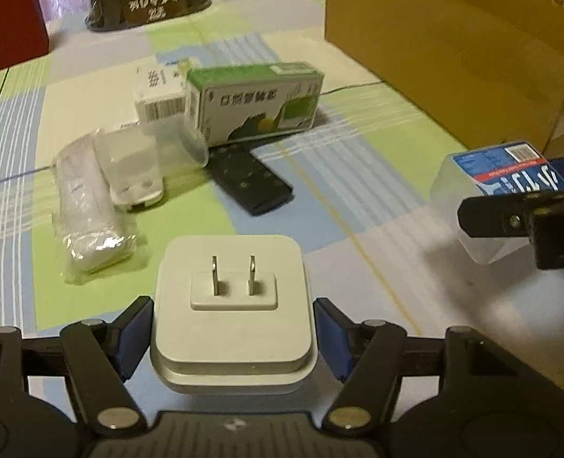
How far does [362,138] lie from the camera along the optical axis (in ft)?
1.135

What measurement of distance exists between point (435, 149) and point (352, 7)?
8.01 inches

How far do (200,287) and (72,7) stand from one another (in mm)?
1554

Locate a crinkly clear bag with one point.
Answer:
(90,209)

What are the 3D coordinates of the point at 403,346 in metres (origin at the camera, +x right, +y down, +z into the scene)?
(0.030, 0.029, 0.092)

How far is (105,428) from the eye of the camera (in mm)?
56

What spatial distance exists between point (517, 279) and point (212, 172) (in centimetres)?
24.2

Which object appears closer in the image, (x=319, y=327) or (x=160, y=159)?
(x=319, y=327)

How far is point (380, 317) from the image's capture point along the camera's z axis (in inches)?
9.06

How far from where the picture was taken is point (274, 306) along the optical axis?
13.2 centimetres

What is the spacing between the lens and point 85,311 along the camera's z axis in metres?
0.221

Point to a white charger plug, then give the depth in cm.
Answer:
(234, 311), 13.1 cm

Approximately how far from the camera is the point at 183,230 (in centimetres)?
26.9

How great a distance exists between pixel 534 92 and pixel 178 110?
294 millimetres

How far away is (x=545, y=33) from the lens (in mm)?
371

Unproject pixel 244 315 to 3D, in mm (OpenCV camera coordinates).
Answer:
(-12, 29, 131)

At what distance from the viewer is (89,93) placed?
387mm

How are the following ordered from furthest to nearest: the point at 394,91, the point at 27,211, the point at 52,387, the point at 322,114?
the point at 394,91
the point at 322,114
the point at 27,211
the point at 52,387

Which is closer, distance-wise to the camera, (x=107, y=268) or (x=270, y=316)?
(x=270, y=316)
